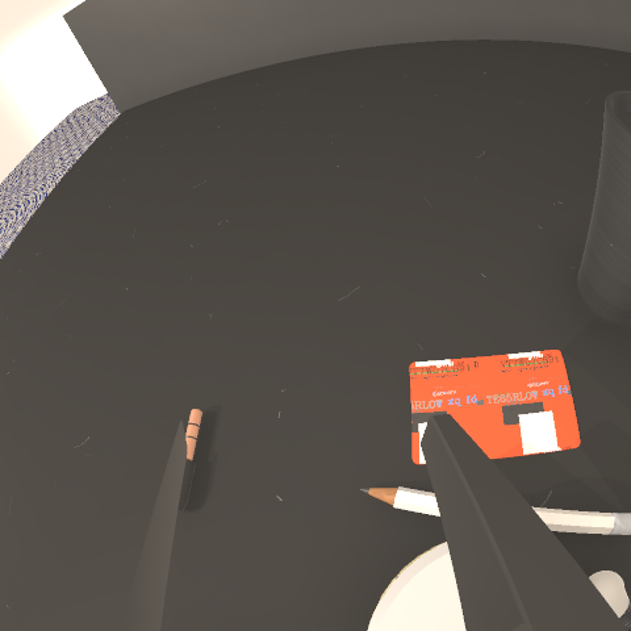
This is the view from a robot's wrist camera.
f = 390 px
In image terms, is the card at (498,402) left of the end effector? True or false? False
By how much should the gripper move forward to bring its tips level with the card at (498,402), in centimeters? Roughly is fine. 5 cm
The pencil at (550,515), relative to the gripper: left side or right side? Right
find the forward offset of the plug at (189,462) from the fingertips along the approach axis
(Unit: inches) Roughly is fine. 2 in
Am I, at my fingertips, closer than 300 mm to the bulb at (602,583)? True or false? True
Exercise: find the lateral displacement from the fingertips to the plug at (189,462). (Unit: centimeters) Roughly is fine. 5 cm to the left
